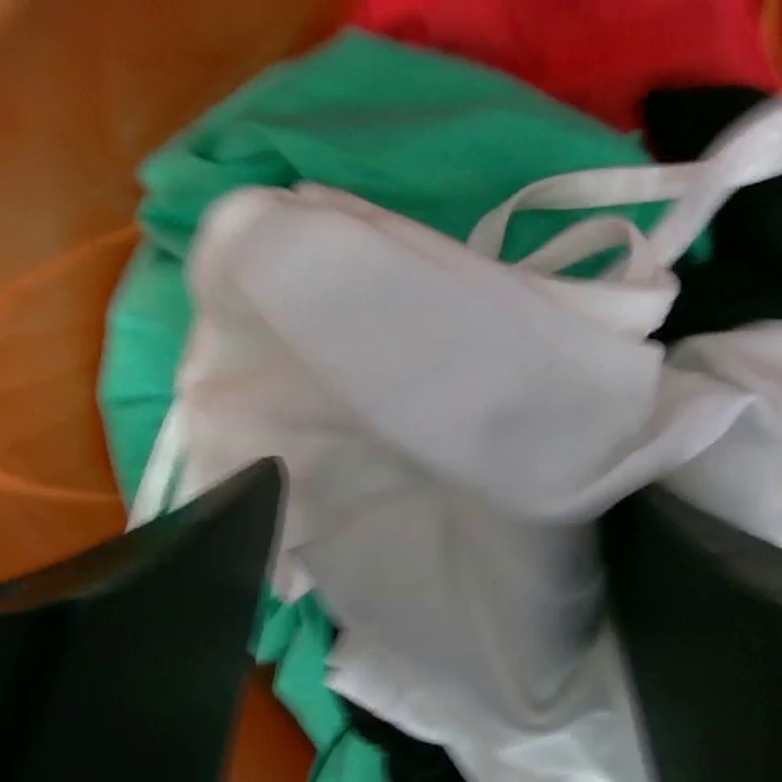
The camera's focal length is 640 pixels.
### How far are the fingers' ends from the white garment at (x=408, y=375) (millimetres)? Answer in JSON.
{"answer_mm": 36}

